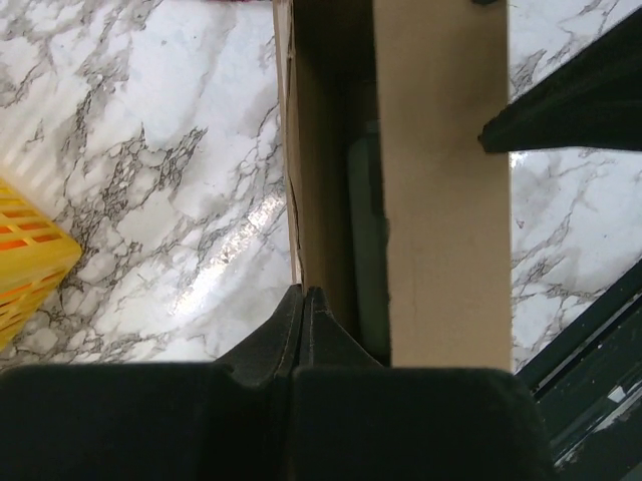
Report the depth value at point (184, 108). (in cm) Use a full sentence.

Point (184, 108) has a depth from the camera of 35.0 centimeters.

Can you tell if point (145, 338) is more than 30 centimeters away from the camera?

Yes.

distance camera point (85, 321)
(in cm) Use a full sentence.

The z-distance from the camera to point (85, 321) is 37.7 centimeters.

